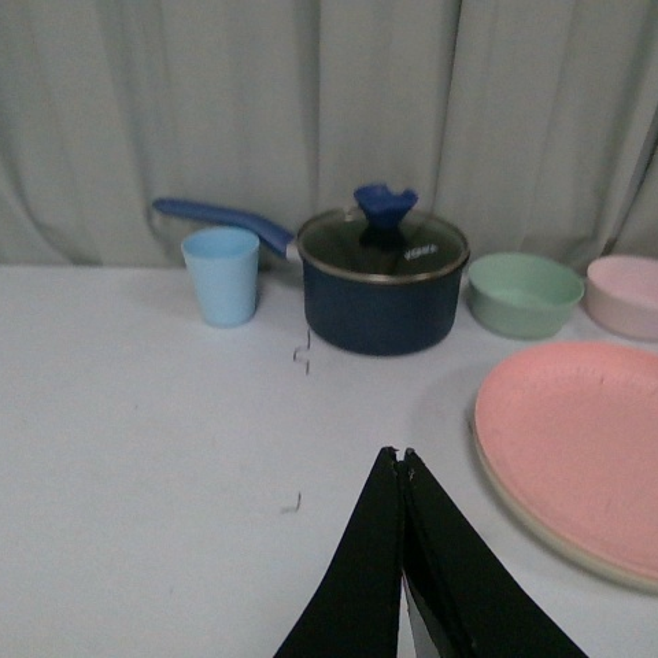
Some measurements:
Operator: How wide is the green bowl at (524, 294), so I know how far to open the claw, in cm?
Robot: approximately 11.3 centimetres
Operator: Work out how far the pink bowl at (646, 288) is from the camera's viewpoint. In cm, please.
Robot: approximately 61.7 centimetres
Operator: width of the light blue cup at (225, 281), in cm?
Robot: approximately 6.5 centimetres
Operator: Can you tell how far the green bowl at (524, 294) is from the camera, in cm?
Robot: approximately 62.2 centimetres
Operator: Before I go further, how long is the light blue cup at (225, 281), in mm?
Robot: approximately 103 millimetres
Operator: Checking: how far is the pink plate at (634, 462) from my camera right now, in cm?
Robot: approximately 41.4 centimetres
